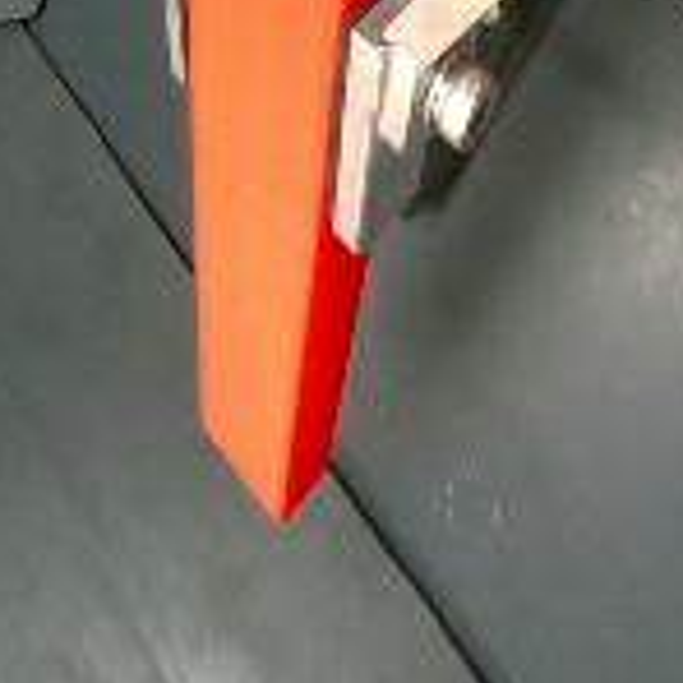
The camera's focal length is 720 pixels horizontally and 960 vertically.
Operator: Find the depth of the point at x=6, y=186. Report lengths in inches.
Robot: The depth is 17.7 inches.
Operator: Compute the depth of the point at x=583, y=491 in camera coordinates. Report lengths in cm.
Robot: I'd estimate 35.3 centimeters.
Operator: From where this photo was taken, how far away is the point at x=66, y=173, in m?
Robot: Its depth is about 0.453 meters.
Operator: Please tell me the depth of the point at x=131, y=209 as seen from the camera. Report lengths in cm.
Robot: Maybe 44.8 centimeters.
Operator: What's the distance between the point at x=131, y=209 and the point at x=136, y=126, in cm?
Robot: ~4.3 centimeters
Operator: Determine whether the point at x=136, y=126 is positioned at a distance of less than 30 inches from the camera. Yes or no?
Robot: yes
